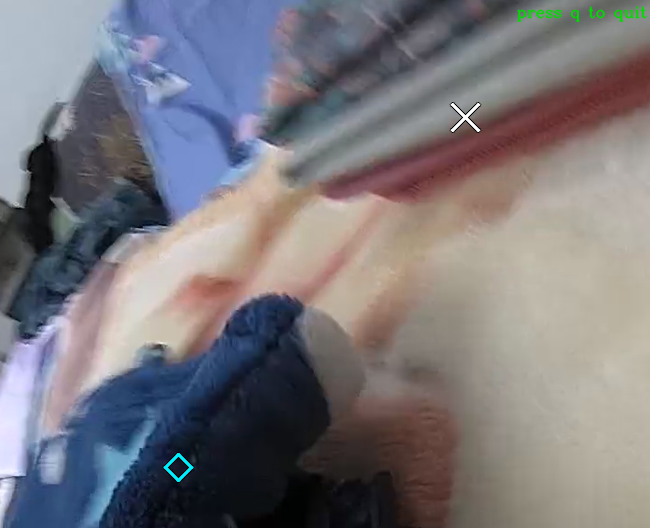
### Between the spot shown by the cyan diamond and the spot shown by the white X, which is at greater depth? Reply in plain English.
The spot shown by the white X is further.

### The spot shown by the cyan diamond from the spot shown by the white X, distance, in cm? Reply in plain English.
About 12.0 cm, straight-line.

